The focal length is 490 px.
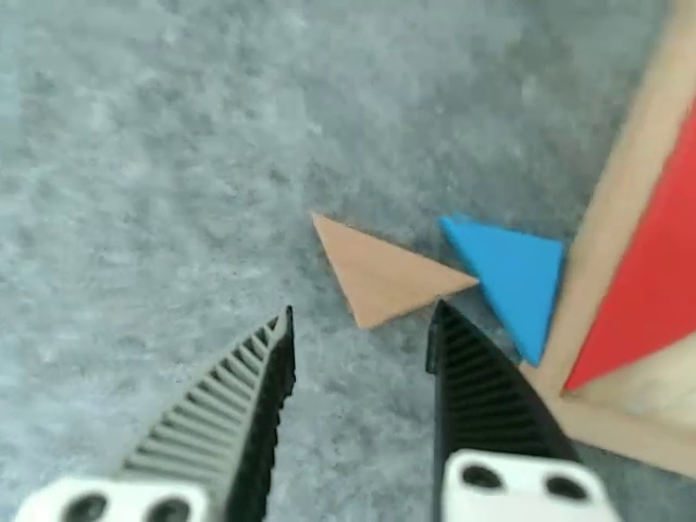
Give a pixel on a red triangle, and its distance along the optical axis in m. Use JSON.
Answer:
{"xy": [653, 289], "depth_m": 0.133}

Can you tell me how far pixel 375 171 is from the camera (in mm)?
134

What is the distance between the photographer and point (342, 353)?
0.144 meters

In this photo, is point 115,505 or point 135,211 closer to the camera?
point 115,505

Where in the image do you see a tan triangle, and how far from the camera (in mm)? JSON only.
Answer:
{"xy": [382, 278], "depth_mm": 131}

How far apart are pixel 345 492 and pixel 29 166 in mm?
129

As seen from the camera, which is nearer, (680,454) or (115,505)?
(115,505)

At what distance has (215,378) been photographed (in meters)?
0.101

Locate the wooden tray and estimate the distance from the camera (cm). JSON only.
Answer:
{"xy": [616, 208], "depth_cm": 12.9}

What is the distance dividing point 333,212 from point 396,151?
2.4cm

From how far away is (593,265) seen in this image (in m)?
0.132

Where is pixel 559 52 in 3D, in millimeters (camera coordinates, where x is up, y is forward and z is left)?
(55, 129, -56)

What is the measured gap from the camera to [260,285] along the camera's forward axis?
5.48 inches

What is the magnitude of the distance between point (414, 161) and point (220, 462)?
0.089 meters

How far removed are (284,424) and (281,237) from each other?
5.7cm

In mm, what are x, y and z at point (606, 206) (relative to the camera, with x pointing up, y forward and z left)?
(15, 131, -69)

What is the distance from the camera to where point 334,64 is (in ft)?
0.420

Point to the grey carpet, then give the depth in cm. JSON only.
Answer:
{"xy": [152, 152], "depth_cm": 13.1}

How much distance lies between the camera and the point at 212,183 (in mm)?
133

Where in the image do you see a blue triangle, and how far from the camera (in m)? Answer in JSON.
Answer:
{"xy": [511, 272], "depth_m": 0.132}

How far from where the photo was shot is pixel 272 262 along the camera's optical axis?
5.43 inches
